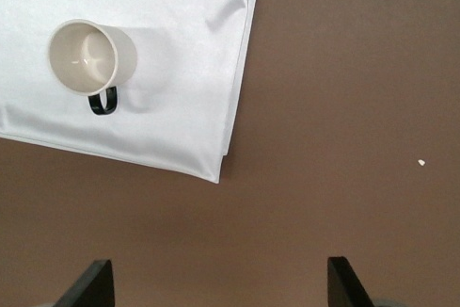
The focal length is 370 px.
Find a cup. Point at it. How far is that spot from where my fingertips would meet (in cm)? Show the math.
Where the fingertips would meet: pixel (221, 263), depth: about 16.4 cm
Cup: pixel (91, 56), depth: about 54.0 cm
Ahead = object depth - fingertip depth = 54.0 - 16.4 = 37.6 cm
Right of the fingertips: about -21.9 cm
Down from the fingertips: about -17.1 cm
Total distance = sqrt(ahead^2 + right^2 + down^2) = sqrt(37.6^2 + (-21.9)^2 + (-17.1)^2) = 46.8 cm
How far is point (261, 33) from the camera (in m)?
0.52
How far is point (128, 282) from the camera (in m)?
0.62
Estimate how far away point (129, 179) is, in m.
0.58
